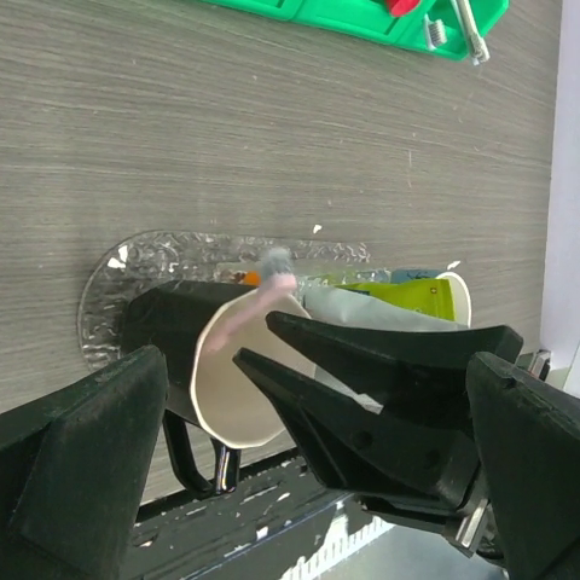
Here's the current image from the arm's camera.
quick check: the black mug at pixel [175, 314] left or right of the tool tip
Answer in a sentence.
Horizontally, the black mug at pixel [175, 314] is offset from the gripper to the left.

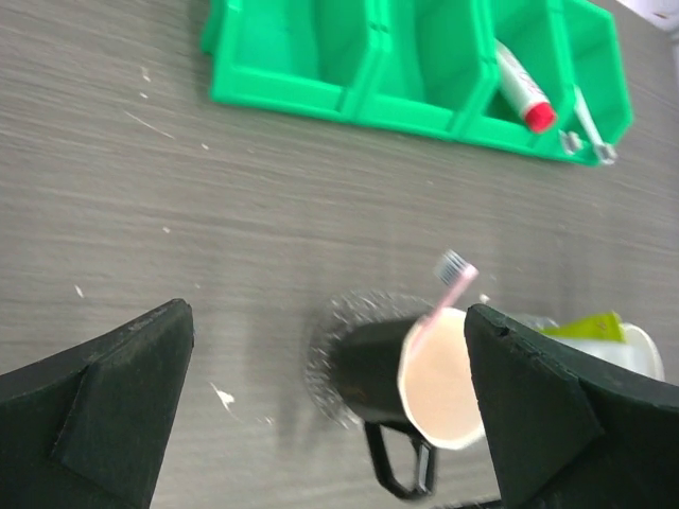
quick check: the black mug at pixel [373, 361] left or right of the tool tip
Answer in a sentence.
Horizontally, the black mug at pixel [373, 361] is offset from the gripper to the right.

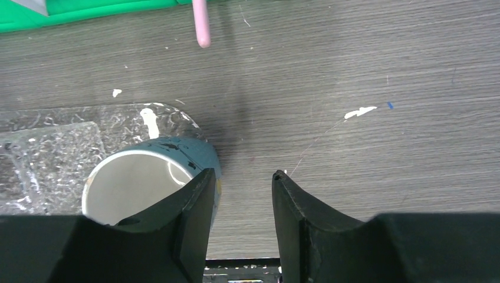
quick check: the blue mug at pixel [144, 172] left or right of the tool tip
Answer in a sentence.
Horizontally, the blue mug at pixel [144, 172] is offset from the gripper to the left.

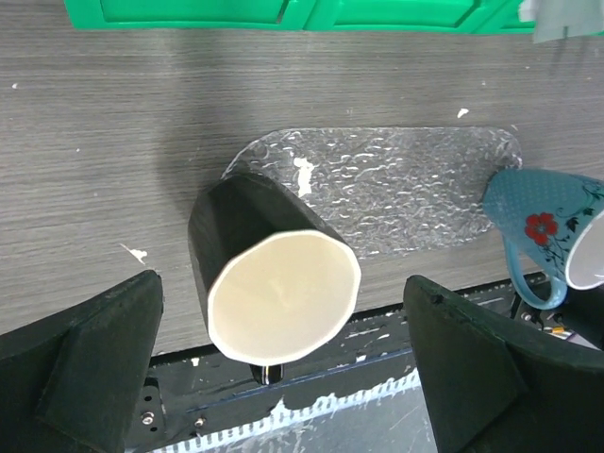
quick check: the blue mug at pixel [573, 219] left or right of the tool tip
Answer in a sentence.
Horizontally, the blue mug at pixel [573, 219] is offset from the gripper to the right.

